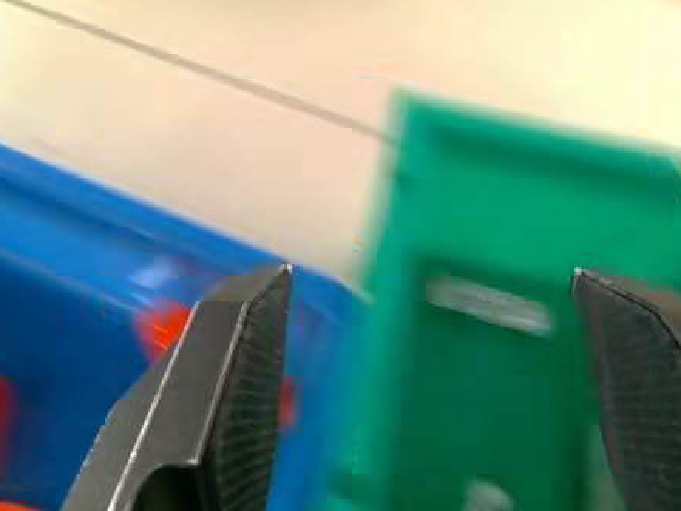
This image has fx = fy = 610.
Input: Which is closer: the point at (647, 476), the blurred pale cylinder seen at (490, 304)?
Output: the point at (647, 476)
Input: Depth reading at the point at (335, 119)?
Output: about 10.7 in
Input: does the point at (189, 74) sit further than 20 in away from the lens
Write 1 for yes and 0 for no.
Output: 0
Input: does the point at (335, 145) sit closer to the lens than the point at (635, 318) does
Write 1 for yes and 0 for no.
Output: 0
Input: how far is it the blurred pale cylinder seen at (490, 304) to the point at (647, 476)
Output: about 5.6 in
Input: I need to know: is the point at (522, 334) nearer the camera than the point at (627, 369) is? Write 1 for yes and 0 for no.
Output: 0
